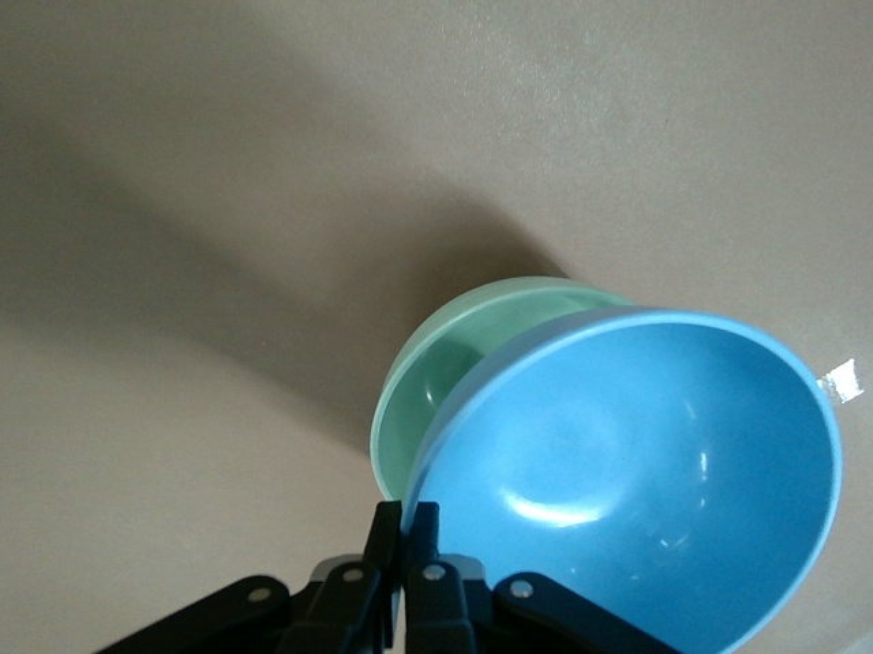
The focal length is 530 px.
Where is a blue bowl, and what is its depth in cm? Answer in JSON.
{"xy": [637, 455], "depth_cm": 18.9}
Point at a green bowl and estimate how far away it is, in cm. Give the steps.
Location: (411, 398)
Endpoints: (371, 445), (565, 279)
Size in the image = √((565 − 371)² + (445 − 279)²) = 255 px
Physical size ≈ 10.2 cm
Depth = focal length × physical size ÷ size in the image = 530 × 10.2 ÷ 255 = 21.2 cm
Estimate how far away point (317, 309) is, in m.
0.237
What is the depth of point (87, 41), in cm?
17.9
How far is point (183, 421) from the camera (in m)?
0.254
